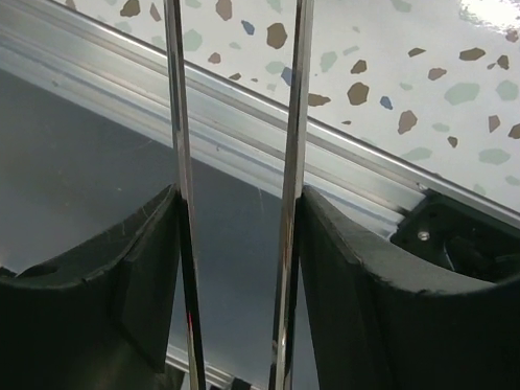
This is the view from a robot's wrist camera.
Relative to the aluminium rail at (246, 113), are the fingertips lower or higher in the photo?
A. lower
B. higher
A

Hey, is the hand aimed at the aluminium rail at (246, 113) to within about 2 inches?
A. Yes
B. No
B

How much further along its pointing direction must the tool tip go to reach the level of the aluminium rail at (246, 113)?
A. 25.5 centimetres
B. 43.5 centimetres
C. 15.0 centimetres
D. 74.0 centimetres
C

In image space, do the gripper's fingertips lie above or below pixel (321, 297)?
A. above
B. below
A

